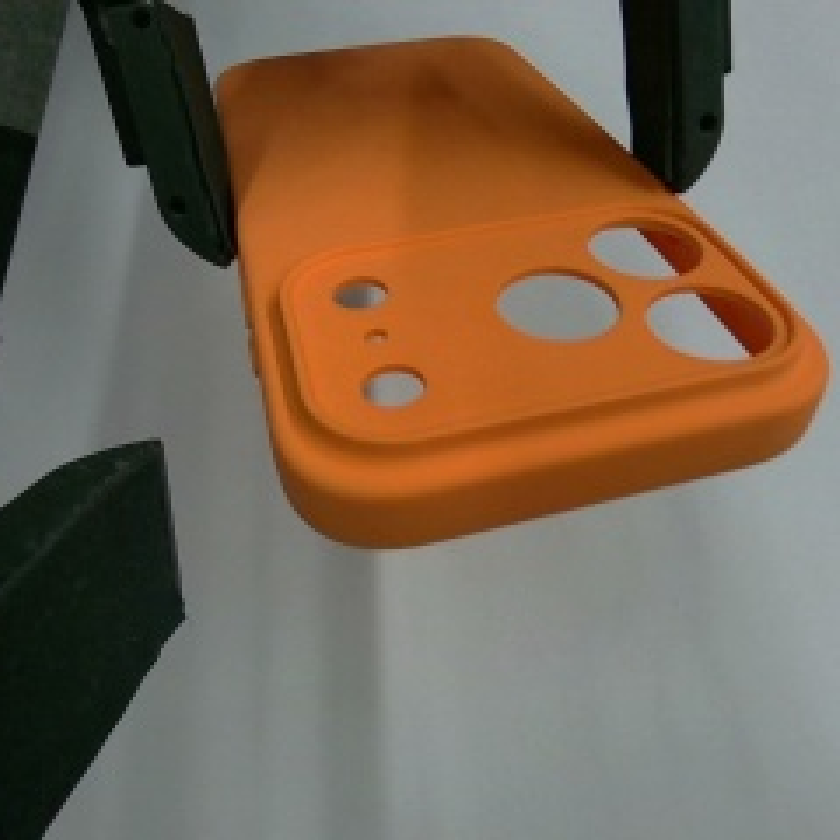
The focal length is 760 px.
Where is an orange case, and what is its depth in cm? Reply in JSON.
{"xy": [428, 180], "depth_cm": 13.5}
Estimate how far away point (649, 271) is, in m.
0.305
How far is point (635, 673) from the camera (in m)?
0.221
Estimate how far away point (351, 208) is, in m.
0.130
